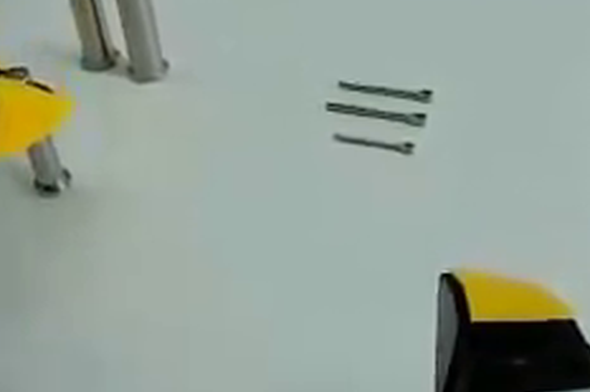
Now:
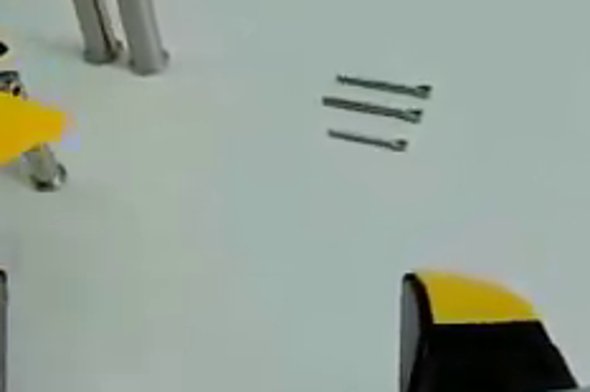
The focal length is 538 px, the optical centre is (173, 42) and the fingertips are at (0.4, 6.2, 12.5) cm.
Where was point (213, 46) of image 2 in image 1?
[211, 55]
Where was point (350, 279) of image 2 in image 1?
[358, 283]
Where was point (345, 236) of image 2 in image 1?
[362, 238]
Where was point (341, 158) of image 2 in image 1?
[346, 162]
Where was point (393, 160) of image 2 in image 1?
[399, 163]
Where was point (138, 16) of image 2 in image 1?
[138, 22]
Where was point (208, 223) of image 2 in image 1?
[224, 225]
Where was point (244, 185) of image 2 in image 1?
[256, 188]
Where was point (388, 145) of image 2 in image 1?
[395, 148]
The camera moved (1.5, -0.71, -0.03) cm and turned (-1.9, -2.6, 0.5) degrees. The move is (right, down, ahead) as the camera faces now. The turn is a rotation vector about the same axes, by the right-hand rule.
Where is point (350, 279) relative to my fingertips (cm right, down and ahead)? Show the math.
Match in image 1: (358, 283)
Lens distortion: too large to triangulate
Estimated depth ≈ 17.8 cm
Right of the camera ≈ 6.6 cm
Down from the camera ≈ 8.8 cm
Offset = (right, down, depth) - fingertips = (6.6, 8.8, 17.8) - (0.4, 6.2, 12.5) = (6.2, 2.6, 5.3) cm
Would closing now pinch that exact spot? no
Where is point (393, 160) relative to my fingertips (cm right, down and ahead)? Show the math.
Match in image 1: (399, 163)
Lens distortion: large, but it mostly cancels out here
Without the rotation = (399, 163) rotated by (1.9, 2.6, -0.5) degrees = (428, 145)
Disparity in x = 428 - 393 = 35 px
Pixels from centre = 428 - 173 = 255 px
Depth = (focal length · move right - pixels from centre · move ahead) / disparity = (538 · 1.5 - 255 · (-0.03)) / 35 = (807 - (-7.65)) / 35 = 814.65 / 35 = 23.3 cm
Right of the camera ≈ 10.3 cm
Down from the camera ≈ 5.6 cm
Offset = (right, down, depth) - fingertips = (10.3, 5.6, 23.3) - (0.4, 6.2, 12.5) = (9.9, -0.6, 10.8) cm
Would closing now pinch that exact spot? no
